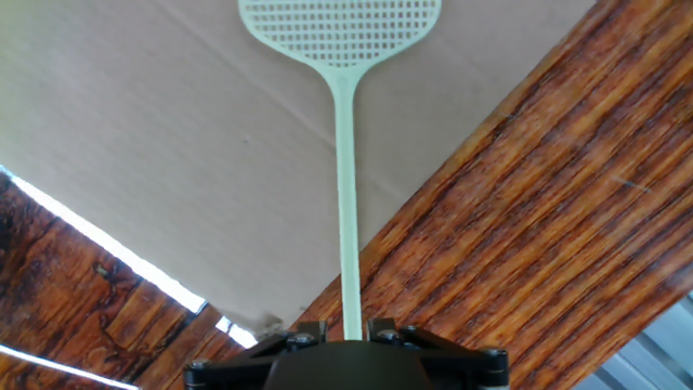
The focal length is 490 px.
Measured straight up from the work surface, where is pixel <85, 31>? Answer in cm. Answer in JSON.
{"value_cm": 0.0}
